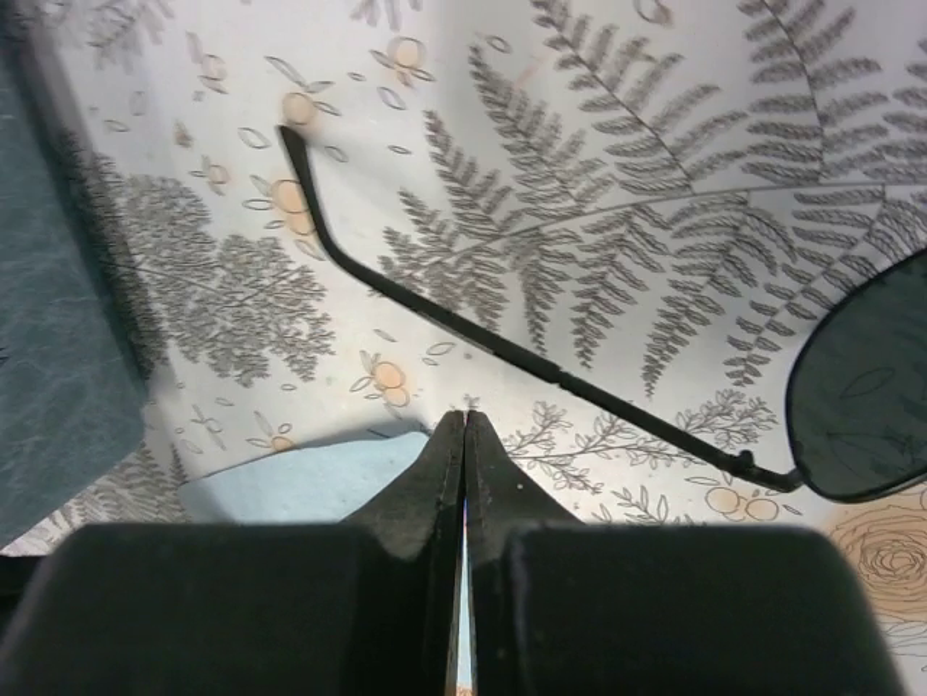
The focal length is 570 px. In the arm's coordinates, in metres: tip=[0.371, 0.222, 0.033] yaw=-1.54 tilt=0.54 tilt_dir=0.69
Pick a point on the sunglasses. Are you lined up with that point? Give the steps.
Sunglasses: pixel (866, 380)
Going straight down, the gripper lands at: (489, 387)
Error right in the image ≈ 0.093 m
Error up in the image ≈ 0.019 m
Image right, in the arm's axes = (cos(yaw), sin(yaw)) = (cos(-1.54), sin(-1.54)) = (0.031, -1.000)
Image up, in the arm's axes = (-sin(yaw), cos(yaw)) = (1.000, 0.031)
Move = error right × image right + error up × image up = 0.093 × (0.031, -1.000) + 0.019 × (1.000, 0.031) = (0.022, -0.092) m
Target = tip + move = (0.371, 0.222) + (0.022, -0.092) = (0.393, 0.130) m
Distance to move = √(0.022² + (-0.092)²) = 0.095 m
Lined up (within 0.02 m)? 0.095 ≥ 0.02, so no
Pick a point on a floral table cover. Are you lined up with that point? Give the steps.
Floral table cover: pixel (652, 189)
Going straight down, the gripper lands at: (489, 387)
Error right in the image ≈ 0.039 m
Error up in the image ≈ 0.060 m
Image right, in the arm's axes = (cos(yaw), sin(yaw)) = (cos(-1.54), sin(-1.54)) = (0.031, -1.000)
Image up, in the arm's axes = (-sin(yaw), cos(yaw)) = (1.000, 0.031)
Move = error right × image right + error up × image up = 0.039 × (0.031, -1.000) + 0.060 × (1.000, 0.031) = (0.061, -0.037) m
Target = tip + move = (0.371, 0.222) + (0.061, -0.037) = (0.432, 0.185) m
Distance to move = √(0.061² + (-0.037)²) = 0.071 m
Lined up (within 0.02 m)? 0.071 ≥ 0.02, so no
